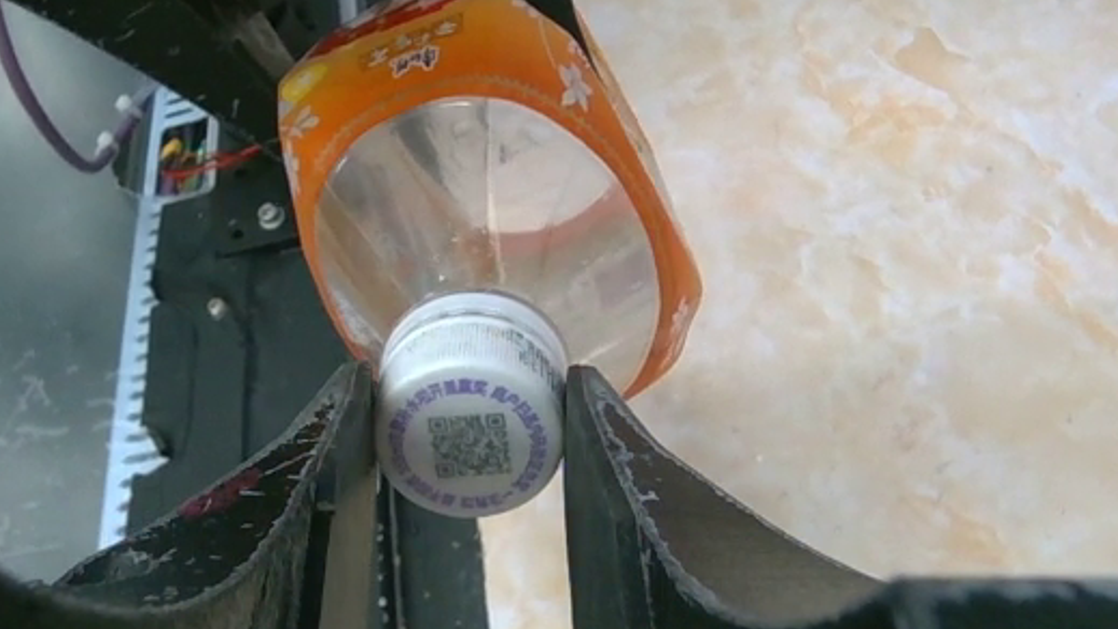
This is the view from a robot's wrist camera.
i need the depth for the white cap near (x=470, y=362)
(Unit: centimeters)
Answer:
Approximately 14cm
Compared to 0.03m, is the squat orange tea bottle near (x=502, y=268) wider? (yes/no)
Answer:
Yes
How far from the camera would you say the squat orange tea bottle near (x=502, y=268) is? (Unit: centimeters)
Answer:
Approximately 17cm
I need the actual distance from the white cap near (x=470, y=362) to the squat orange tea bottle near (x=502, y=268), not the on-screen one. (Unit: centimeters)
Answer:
Approximately 4cm
